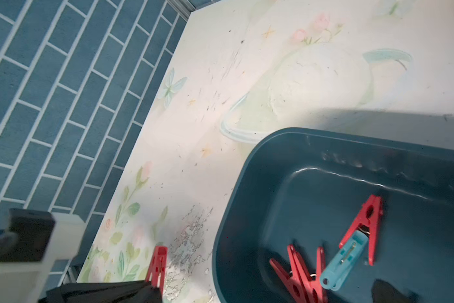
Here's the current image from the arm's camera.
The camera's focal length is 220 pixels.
1. If I flick the light blue clothespin at (336, 272) sideways toward whichever left-or-right border of the image is farthest, does it go right or left?
Left
2. Does a band rising from the image's bottom edge touch the light blue clothespin at (336, 272) before it touches the red clothespin at (364, 223)?
Yes
3. Relative to the gripper in the camera image, which side does the red clothespin at (364, 223) occupy, left or right?
Right
